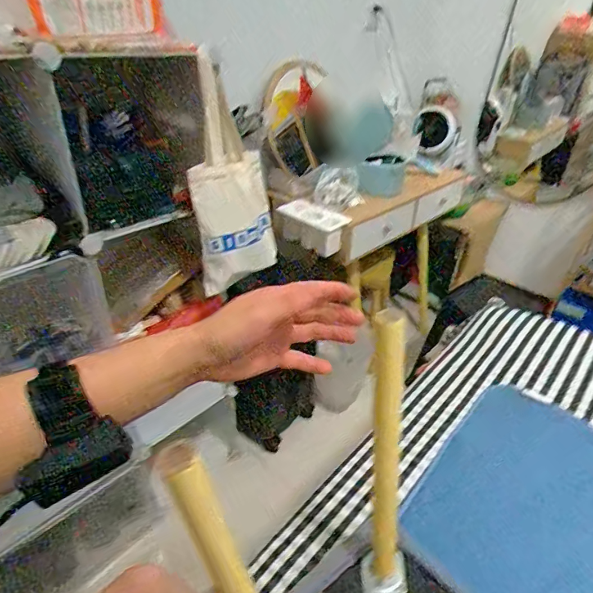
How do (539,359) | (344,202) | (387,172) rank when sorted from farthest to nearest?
(387,172) → (344,202) → (539,359)

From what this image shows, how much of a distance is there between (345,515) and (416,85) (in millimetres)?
1825

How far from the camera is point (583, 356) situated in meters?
0.842

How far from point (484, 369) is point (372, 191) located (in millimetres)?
884

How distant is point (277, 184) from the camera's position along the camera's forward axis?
5.233 ft

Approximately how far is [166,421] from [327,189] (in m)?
0.846

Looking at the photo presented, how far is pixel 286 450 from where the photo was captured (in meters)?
1.561

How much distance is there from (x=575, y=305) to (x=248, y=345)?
6.072ft

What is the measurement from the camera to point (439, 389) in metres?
0.809

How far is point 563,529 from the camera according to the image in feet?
1.946

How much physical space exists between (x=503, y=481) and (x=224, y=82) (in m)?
0.849

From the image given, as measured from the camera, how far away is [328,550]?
0.572 m

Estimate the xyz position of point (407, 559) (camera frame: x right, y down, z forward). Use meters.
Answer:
(0.136, 0.321, 0.534)

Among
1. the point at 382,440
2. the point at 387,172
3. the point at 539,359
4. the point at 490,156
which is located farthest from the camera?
the point at 490,156

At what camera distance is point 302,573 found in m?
0.554

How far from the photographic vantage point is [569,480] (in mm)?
643

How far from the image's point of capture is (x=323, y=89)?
1.688 m

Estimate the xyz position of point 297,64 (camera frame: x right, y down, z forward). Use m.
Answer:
(0.005, -0.793, 1.495)

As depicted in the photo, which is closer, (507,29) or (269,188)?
(269,188)

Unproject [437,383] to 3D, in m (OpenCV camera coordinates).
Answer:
(0.266, 0.164, 0.825)

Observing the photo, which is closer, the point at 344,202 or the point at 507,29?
the point at 344,202

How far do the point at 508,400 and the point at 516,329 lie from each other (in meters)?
0.229
